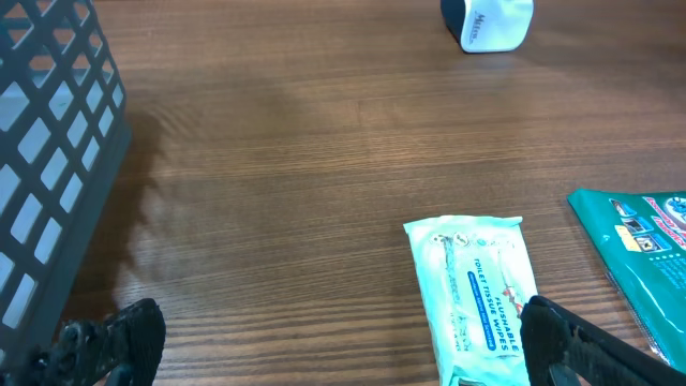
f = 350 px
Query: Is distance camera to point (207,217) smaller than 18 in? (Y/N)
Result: Y
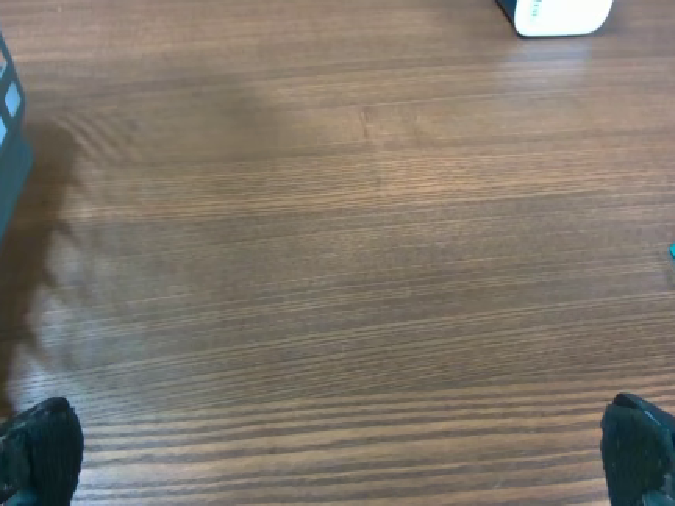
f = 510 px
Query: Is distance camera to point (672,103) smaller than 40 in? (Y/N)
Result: Y
